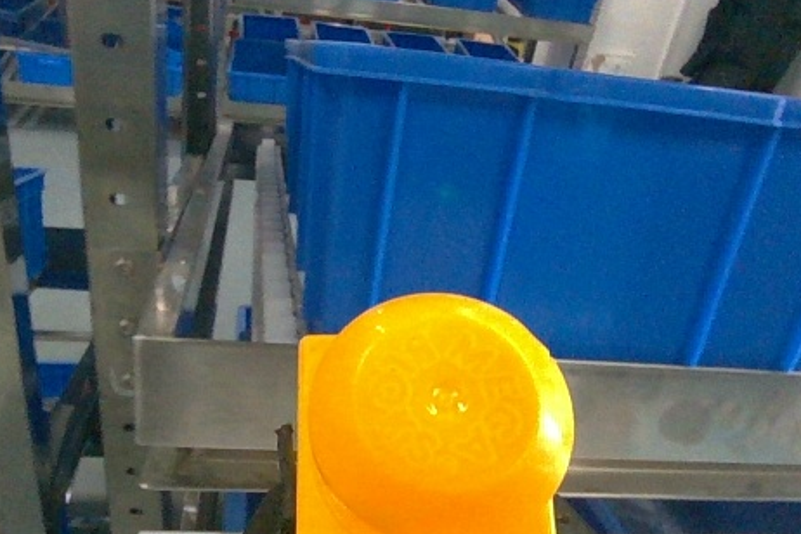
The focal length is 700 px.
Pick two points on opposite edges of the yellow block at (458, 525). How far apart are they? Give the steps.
Real span ≈ 2.9 cm
Edges: (296, 523), (553, 527)
Span in the image = √((553 − 296)² + (527 − 523)²) = 257 px
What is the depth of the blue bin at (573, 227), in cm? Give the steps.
Real span ≈ 16.0 cm
Edges: (560, 356), (590, 73)
Span in the image = √((590 − 560)² + (356 − 73)²) = 285 px
Distance from the camera = focal length × real span / span in the image = 700 × 16.0 / 285 = 39.3 cm
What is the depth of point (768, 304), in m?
0.416
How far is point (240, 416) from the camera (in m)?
0.411
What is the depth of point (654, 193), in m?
0.379
